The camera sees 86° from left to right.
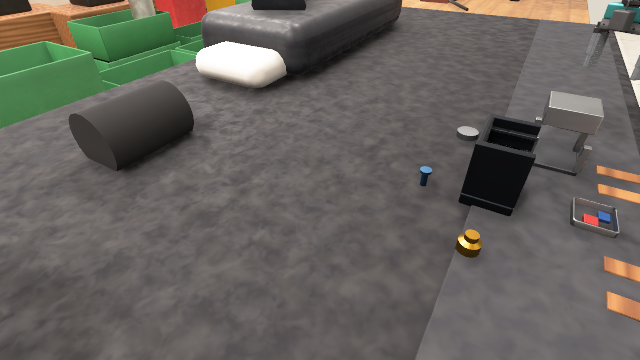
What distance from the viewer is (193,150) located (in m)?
0.989

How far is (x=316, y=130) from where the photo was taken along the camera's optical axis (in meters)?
1.077

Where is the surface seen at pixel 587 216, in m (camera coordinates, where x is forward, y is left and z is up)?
(0.727, -0.566, -0.077)

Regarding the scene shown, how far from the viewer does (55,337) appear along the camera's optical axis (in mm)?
542

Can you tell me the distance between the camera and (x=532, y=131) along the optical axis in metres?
0.763

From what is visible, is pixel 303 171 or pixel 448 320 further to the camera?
pixel 303 171

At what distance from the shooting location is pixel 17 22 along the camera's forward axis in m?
3.291

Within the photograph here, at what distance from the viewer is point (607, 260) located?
639 mm

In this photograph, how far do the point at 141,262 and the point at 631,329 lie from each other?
2.762ft

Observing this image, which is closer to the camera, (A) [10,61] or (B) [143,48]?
(A) [10,61]

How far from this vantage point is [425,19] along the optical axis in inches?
90.33

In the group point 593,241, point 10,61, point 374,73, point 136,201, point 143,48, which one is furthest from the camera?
point 143,48

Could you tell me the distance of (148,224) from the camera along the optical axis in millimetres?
745

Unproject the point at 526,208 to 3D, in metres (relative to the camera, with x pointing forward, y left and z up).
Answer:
(0.763, -0.459, -0.063)

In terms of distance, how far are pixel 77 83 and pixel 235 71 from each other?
1579 mm

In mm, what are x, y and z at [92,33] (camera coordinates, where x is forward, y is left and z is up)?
(3125, 2070, 1333)

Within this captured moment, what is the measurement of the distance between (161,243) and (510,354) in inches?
25.48

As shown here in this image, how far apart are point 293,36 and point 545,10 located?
7.982 feet

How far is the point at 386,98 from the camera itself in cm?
126.8

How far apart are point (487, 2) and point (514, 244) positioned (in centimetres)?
302.2

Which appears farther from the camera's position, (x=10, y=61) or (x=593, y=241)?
(x=10, y=61)

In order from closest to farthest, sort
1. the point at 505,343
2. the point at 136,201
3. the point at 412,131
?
the point at 505,343
the point at 136,201
the point at 412,131

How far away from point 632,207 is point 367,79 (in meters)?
0.956
